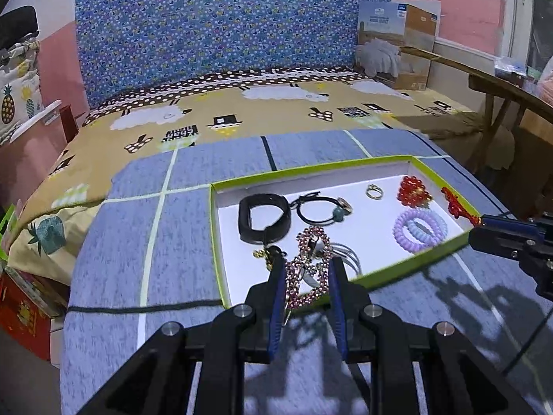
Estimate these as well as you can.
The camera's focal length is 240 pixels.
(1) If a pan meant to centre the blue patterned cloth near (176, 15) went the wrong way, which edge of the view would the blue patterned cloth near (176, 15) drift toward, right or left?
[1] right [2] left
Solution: 2
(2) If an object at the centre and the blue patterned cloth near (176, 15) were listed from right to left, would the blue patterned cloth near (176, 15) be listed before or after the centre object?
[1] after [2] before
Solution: 1
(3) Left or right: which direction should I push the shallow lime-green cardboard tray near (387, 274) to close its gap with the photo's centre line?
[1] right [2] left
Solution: 2
